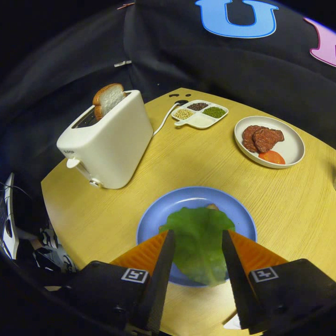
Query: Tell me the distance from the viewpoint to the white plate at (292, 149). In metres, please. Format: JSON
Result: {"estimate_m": 0.305}
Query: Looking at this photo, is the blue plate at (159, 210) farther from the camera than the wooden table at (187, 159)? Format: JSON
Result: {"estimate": false}
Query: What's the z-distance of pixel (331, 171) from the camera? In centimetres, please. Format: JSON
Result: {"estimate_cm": 23.5}
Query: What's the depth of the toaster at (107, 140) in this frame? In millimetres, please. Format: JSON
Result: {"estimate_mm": 264}
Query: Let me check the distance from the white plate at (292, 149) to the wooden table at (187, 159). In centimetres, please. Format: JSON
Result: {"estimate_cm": 28.6}
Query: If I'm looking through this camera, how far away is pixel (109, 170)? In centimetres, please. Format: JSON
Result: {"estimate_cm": 29.5}
